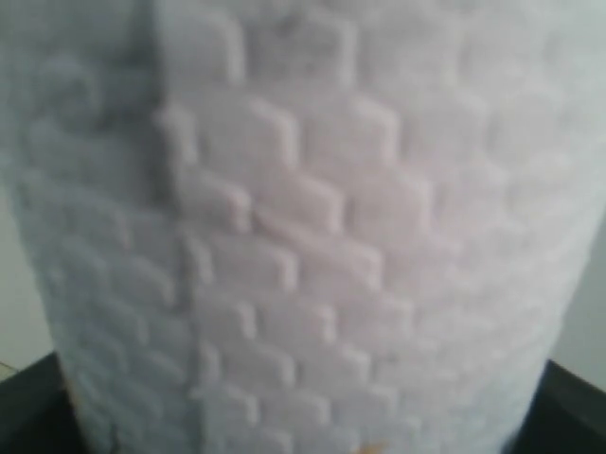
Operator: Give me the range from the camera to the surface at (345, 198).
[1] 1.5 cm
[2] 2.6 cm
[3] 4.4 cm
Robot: 3
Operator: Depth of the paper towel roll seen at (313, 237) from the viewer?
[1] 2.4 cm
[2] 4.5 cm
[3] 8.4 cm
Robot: 2
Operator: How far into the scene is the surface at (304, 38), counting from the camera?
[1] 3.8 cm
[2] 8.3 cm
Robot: 1
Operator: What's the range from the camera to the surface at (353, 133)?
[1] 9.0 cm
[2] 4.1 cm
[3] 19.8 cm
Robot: 2
